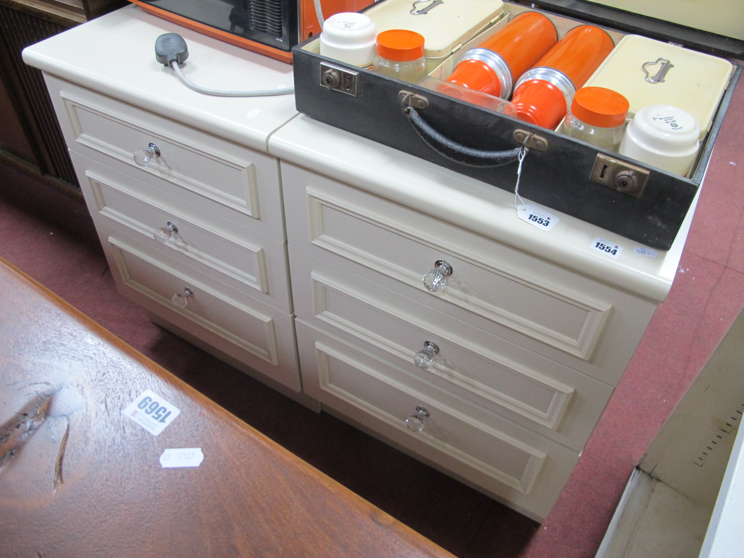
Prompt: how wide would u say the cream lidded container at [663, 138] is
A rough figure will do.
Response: 76 mm

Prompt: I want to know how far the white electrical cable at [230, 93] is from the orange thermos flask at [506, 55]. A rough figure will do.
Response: 345 mm

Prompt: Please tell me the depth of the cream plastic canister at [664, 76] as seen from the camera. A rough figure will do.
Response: 953 mm

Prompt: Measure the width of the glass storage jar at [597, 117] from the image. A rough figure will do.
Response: 62 mm

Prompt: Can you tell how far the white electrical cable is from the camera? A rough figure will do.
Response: 1040 mm

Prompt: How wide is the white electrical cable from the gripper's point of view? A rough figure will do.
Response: 6 mm

